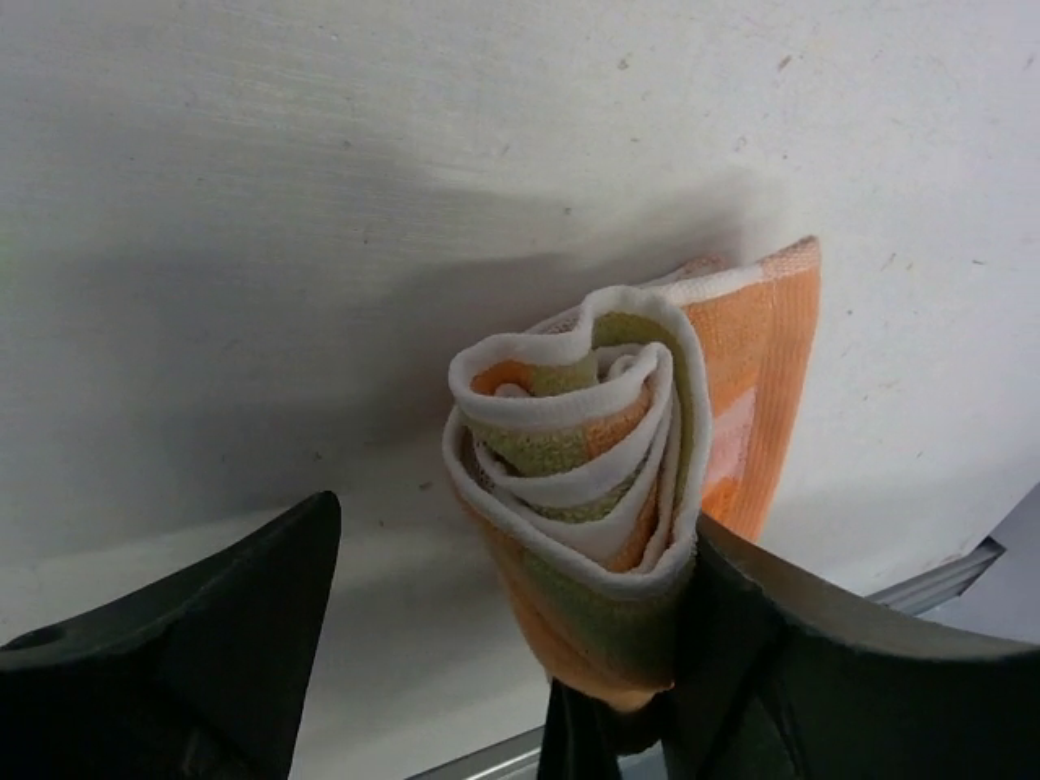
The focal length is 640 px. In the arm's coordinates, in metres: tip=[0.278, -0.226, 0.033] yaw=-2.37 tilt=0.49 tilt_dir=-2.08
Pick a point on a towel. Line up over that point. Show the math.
Towel: pixel (637, 413)
Going straight down, the gripper lands at: (457, 437)
Error right in the image ~ 0.019 m
Error up in the image ~ 0.039 m
Image right, in the arm's axes = (cos(yaw), sin(yaw)) = (cos(-2.37), sin(-2.37)) = (-0.717, -0.697)
Image up, in the arm's axes = (-sin(yaw), cos(yaw)) = (0.697, -0.717)
Move = error right * image right + error up * image up = 0.019 * (-0.717, -0.697) + 0.039 * (0.697, -0.717) = (0.014, -0.041) m
Goal = tip + move = (0.278, -0.226) + (0.014, -0.041) = (0.292, -0.267) m
Length of the move = sqrt(0.014**2 + (-0.041)**2) = 0.043 m
Lined up before moving (within 0.02 m)? 0.043 >= 0.02, so no
